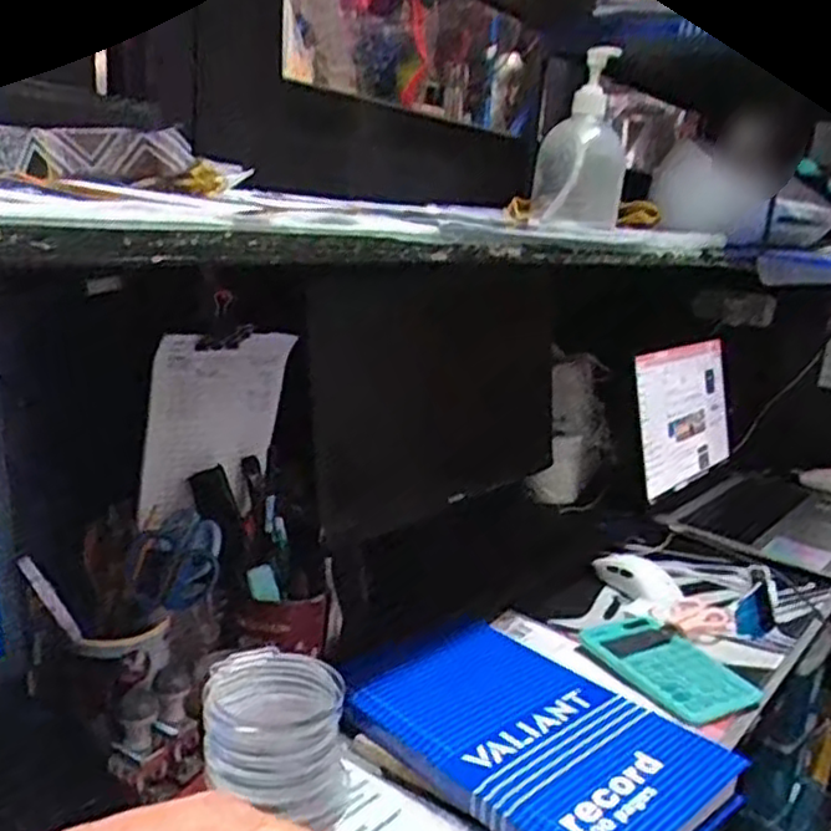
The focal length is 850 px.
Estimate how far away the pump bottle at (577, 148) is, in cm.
85.7
